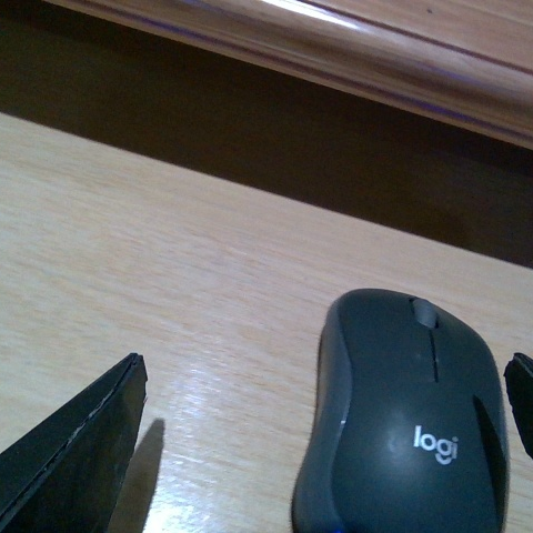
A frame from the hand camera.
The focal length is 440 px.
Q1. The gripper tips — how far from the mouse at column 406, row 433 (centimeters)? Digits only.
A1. 2.7

